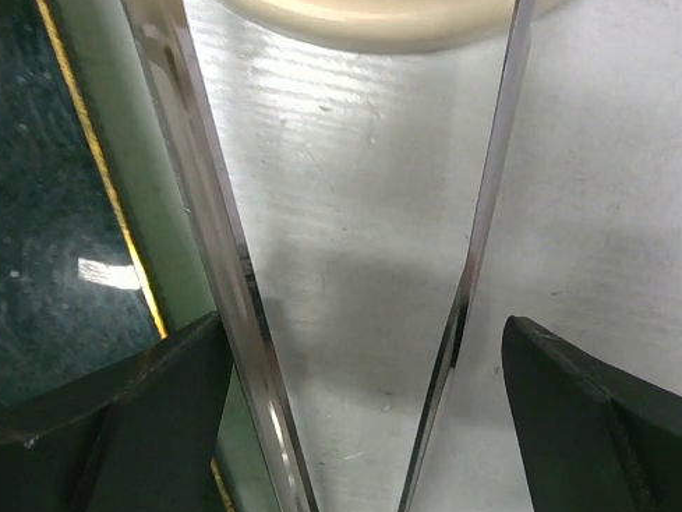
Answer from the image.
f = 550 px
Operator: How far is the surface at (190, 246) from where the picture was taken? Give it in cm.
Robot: 16.4 centimetres
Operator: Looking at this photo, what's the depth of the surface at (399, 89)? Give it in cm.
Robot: 14.8 centimetres
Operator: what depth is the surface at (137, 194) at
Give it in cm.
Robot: 16.2 centimetres
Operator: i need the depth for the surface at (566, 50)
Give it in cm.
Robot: 14.1 centimetres
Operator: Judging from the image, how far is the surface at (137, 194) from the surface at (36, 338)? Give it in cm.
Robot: 5.6 centimetres
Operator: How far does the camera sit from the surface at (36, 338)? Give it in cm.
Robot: 17.3 centimetres
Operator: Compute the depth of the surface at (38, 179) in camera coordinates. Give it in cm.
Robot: 16.1 centimetres
